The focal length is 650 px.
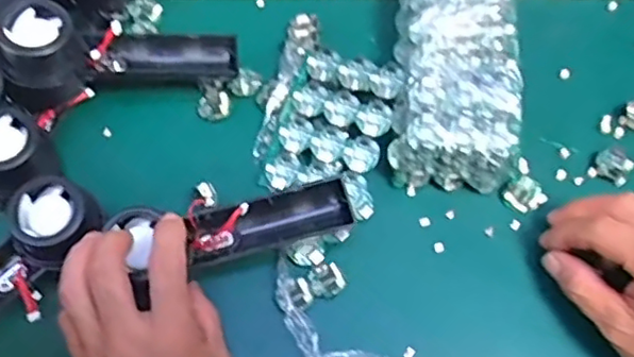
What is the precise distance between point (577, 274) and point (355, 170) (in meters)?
0.151

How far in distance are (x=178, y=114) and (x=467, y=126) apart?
0.201 metres

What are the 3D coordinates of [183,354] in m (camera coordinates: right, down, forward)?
(-0.069, 0.091, 0.328)

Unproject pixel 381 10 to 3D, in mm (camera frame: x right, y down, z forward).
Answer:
(48, -129, 523)

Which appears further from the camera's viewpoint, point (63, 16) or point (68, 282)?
point (63, 16)

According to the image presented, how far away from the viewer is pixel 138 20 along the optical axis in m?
0.497

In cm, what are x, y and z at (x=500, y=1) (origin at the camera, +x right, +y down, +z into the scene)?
(12.4, -12.0, 47.1)

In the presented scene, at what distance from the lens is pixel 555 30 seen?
0.512 metres

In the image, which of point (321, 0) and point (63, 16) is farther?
point (321, 0)

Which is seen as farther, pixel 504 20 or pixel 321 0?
pixel 321 0

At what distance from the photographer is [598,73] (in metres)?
0.510

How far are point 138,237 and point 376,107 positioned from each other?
0.183 m

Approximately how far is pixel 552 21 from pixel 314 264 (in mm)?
260

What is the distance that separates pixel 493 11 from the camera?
0.468 metres

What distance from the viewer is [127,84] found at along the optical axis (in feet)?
1.514

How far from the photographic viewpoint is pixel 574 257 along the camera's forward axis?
0.415 m

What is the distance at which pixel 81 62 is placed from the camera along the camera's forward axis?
439mm

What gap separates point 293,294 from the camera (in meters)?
0.419

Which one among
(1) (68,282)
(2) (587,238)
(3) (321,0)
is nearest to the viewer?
(1) (68,282)

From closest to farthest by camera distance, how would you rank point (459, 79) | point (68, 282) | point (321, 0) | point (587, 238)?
point (68, 282) < point (587, 238) < point (459, 79) < point (321, 0)

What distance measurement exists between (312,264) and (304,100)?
0.116 m

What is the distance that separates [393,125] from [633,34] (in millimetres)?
211

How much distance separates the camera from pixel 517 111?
442mm
